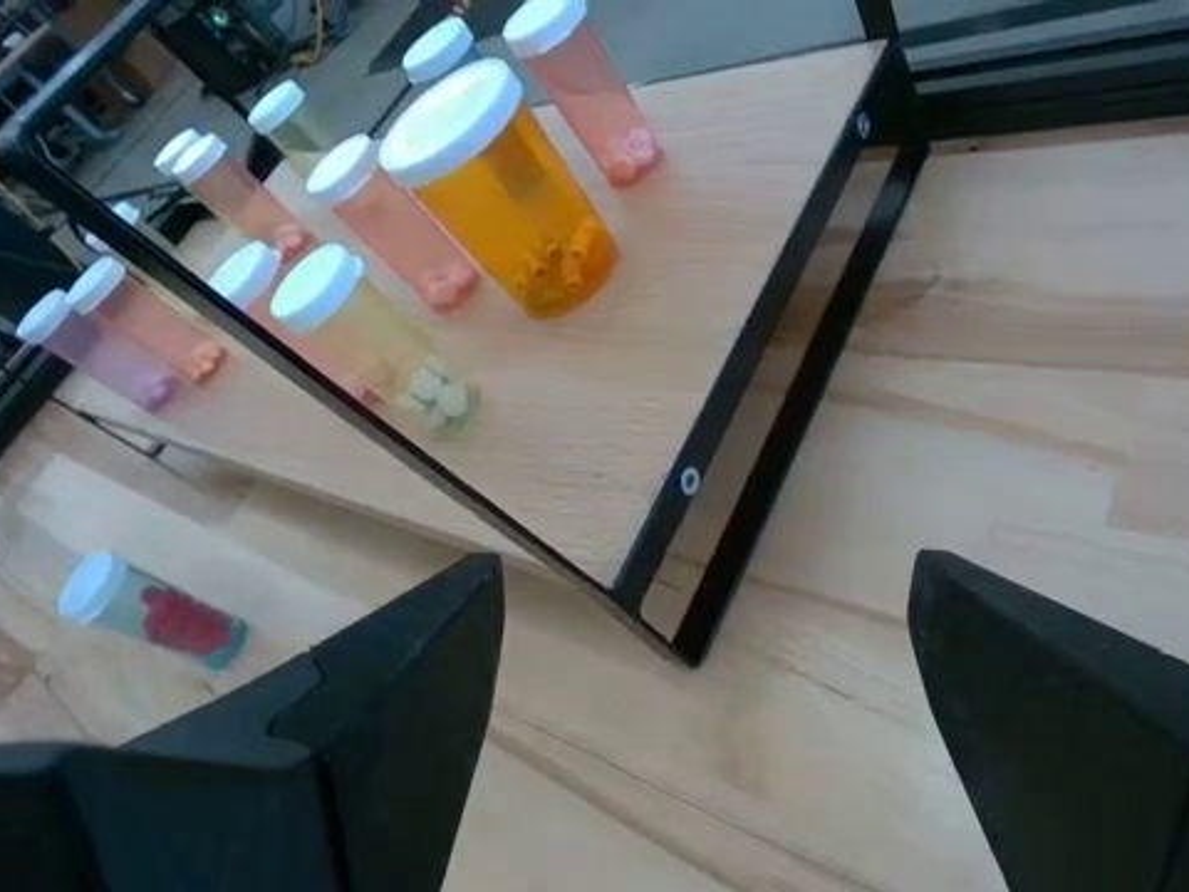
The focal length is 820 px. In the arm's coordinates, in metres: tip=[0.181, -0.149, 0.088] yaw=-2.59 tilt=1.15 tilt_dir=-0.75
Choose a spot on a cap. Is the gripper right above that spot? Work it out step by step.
Cap: pixel (459, 115)
Going straight down, the gripper lands at: (912, 802)
Error right in the picture ≈ -0.043 m
Error up in the picture ≈ 0.130 m
Picture right, in the arm's axes = (cos(yaw), sin(yaw)) = (cos(-2.59), sin(-2.59)) = (-0.852, -0.524)
Picture up, in the arm's axes = (-sin(yaw), cos(yaw)) = (0.524, -0.852)
Move = error right × picture right + error up × picture up = -0.043 × (-0.852, -0.524) + 0.130 × (0.524, -0.852) = (0.105, -0.088) m
Goal = tip + move = (0.181, -0.149) + (0.105, -0.088) = (0.286, -0.237) m
Distance to move = √(0.105² + (-0.088)²) = 0.137 m
Lined up (within 0.02 m)? 0.137 ≥ 0.02, so no
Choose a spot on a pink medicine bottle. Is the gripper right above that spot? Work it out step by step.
Pink medicine bottle: pixel (553, 38)
Going straight down, the gripper lands at: (912, 802)
Error right in the picture ≈ -0.024 m
Error up in the picture ≈ 0.166 m
Picture right, in the arm's axes = (cos(yaw), sin(yaw)) = (cos(-2.59), sin(-2.59)) = (-0.852, -0.524)
Picture up, in the arm's axes = (-sin(yaw), cos(yaw)) = (0.524, -0.852)
Move = error right × picture right + error up × picture up = -0.024 × (-0.852, -0.524) + 0.166 × (0.524, -0.852) = (0.107, -0.129) m
Goal = tip + move = (0.181, -0.149) + (0.107, -0.129) = (0.288, -0.278) m
Distance to move = √(0.107² + (-0.129)²) = 0.168 m
Lined up (within 0.02 m)? 0.168 ≥ 0.02, so no
